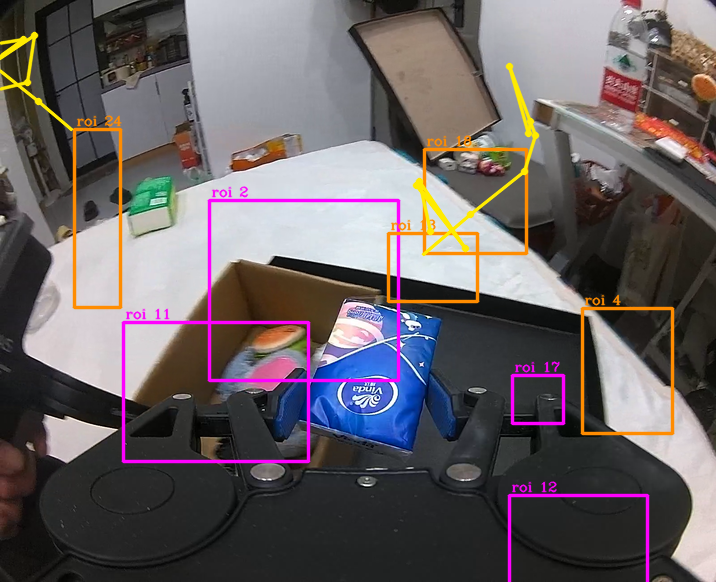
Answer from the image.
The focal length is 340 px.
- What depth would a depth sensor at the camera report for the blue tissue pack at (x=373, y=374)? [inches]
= 5.2
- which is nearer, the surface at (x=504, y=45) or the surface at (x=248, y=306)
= surface at (x=248, y=306)
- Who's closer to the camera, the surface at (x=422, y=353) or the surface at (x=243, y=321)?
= surface at (x=422, y=353)
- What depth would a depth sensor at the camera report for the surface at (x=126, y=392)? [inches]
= 11.3
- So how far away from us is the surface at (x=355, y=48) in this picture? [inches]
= 50.3
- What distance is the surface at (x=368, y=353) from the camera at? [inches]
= 5.5
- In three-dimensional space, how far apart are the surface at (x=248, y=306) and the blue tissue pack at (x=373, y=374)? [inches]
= 8.8
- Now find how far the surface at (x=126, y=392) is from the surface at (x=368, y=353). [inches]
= 12.3
